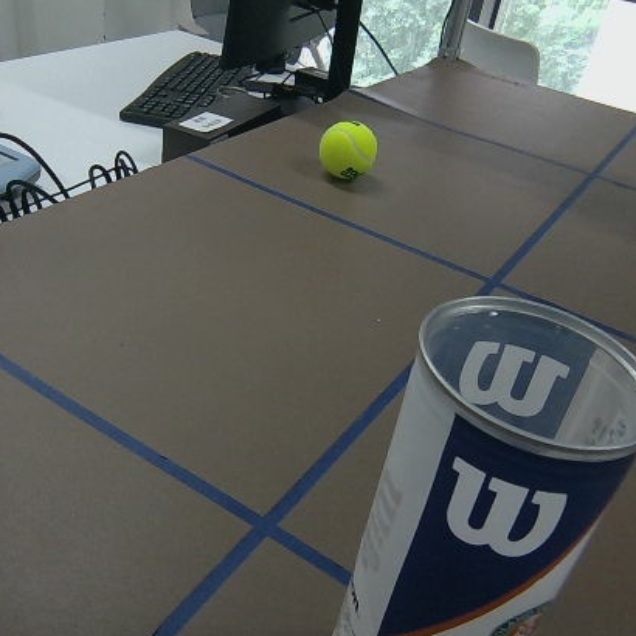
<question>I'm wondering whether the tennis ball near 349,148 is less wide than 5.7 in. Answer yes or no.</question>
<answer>Yes.</answer>
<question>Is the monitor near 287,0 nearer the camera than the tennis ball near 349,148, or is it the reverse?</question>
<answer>The tennis ball.</answer>
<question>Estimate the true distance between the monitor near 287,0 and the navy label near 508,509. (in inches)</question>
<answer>43.9 in.</answer>
